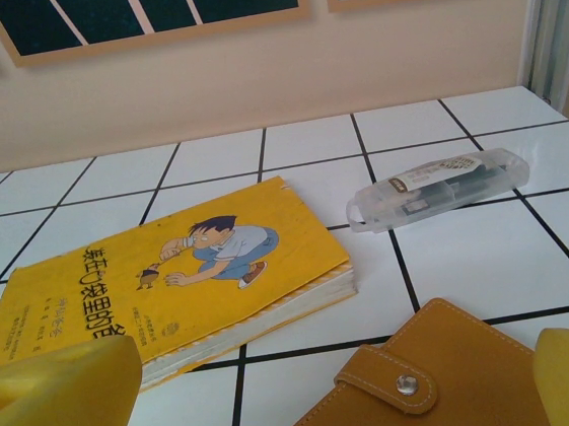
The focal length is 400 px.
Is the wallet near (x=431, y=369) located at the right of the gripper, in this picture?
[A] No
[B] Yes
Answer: [B]
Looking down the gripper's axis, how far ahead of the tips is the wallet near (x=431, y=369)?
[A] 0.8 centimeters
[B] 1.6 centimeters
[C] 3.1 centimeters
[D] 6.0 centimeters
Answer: [D]
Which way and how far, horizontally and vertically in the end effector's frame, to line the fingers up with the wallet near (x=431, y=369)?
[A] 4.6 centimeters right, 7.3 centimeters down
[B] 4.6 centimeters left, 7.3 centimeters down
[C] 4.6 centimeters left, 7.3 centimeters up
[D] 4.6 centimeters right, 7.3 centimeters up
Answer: [A]
